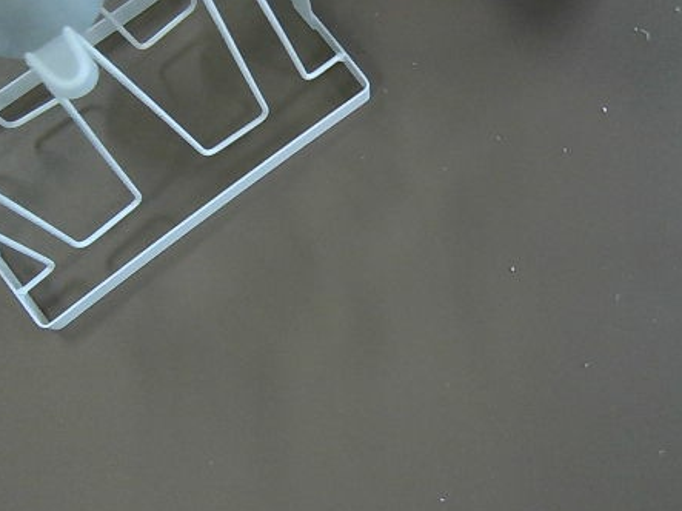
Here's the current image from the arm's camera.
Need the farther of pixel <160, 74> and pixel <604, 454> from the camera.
The more distant is pixel <160, 74>.

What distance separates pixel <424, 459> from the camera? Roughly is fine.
Close to 38 centimeters.

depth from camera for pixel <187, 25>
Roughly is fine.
That's 44 centimeters.

